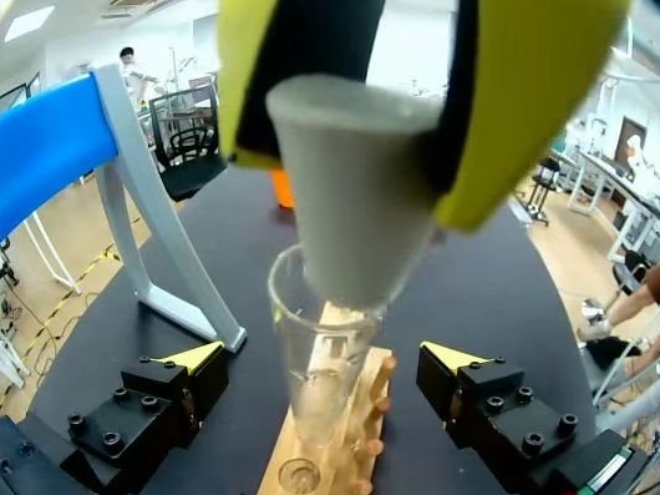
Has the surface at (x=466, y=293) got more than 7.5 inches of space between it and the camera?

yes

Guess how far the surface at (x=202, y=456) is from the lens.

approximately 6.0 inches

What's the distance to the surface at (x=448, y=271) from the camera position?

approximately 13.5 inches

What's the range from the camera to the surface at (x=401, y=365)?

approximately 9.4 inches

From where this photo was taken, how far away is the surface at (x=212, y=333)?

approximately 9.3 inches

